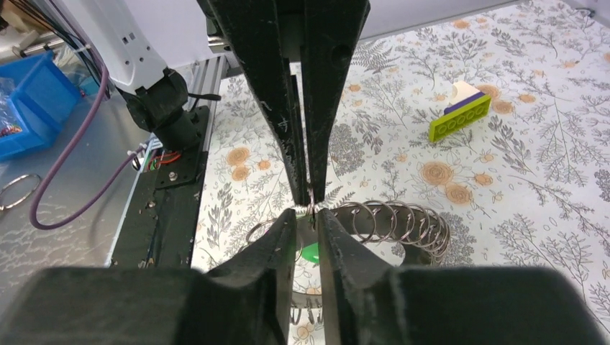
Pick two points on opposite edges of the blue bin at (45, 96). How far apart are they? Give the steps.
Real span ~ 14.9 cm
Opposite edges: (8, 106), (74, 106)
Span in pixels = 74 - 8 = 66 px
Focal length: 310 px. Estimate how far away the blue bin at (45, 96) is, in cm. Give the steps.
Distance from the camera = focal length * real span / span in pixels = 310 * 14.9 / 66 = 70.0 cm
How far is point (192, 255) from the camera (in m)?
0.41
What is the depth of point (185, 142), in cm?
53.1
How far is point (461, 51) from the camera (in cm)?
56.4
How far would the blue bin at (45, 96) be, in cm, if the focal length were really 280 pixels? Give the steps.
Distance from the camera = focal length * real span / span in pixels = 280 * 14.9 / 66 = 63.2 cm
